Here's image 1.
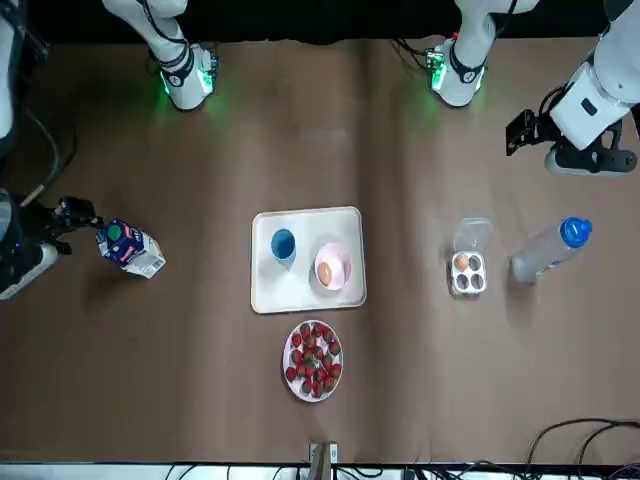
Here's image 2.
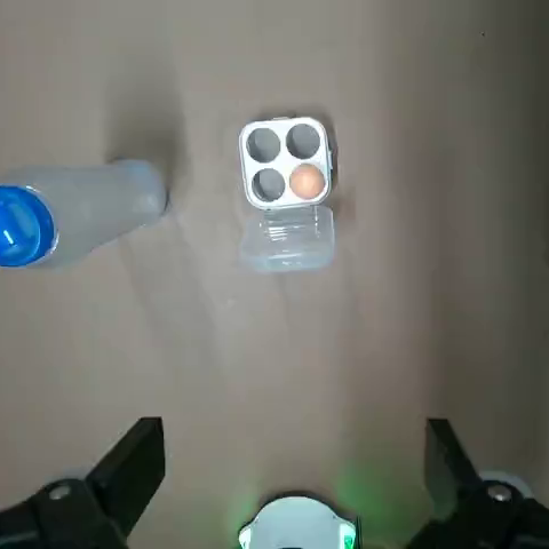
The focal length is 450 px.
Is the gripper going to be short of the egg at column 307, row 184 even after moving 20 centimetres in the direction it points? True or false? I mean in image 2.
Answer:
True
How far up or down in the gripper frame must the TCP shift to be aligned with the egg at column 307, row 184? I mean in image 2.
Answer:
11.6 centimetres up
